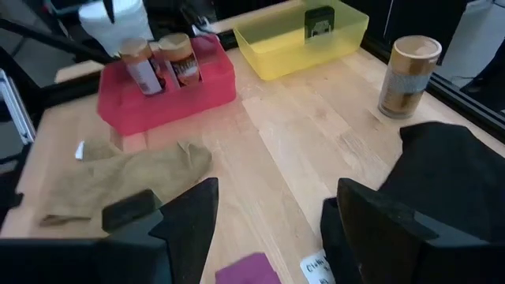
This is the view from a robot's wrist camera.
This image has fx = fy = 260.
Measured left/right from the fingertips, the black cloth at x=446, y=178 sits 209 mm to the right.
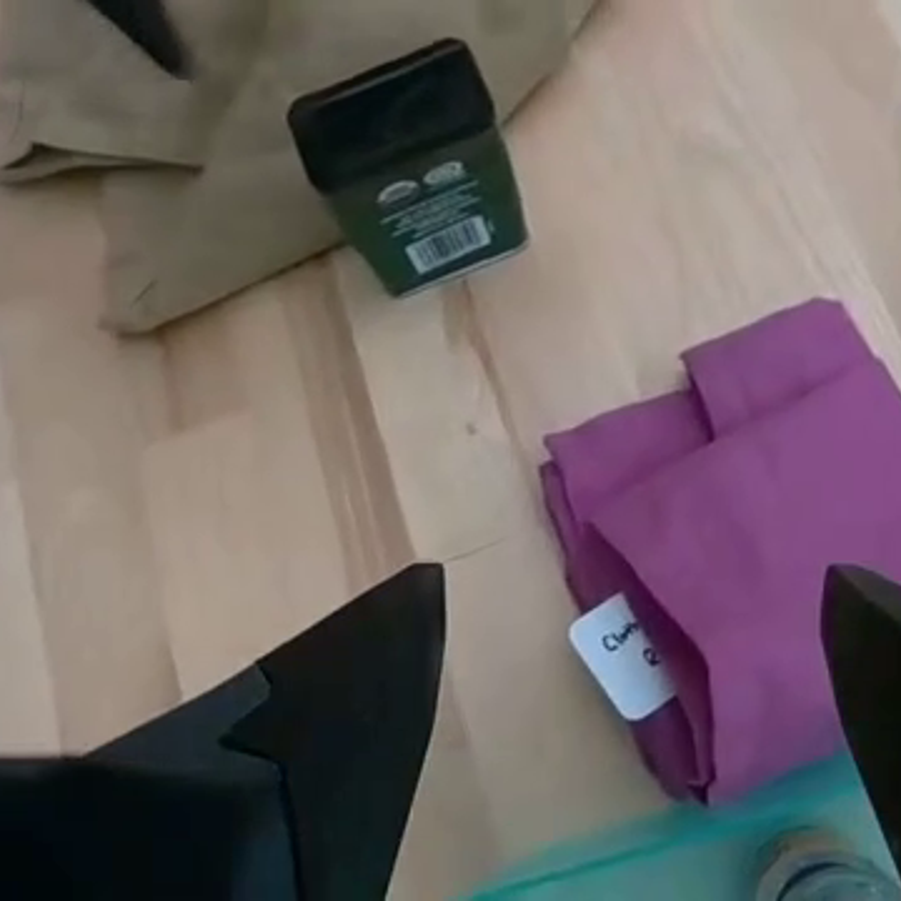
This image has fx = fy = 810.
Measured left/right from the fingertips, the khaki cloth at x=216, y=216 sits 138 mm to the left.
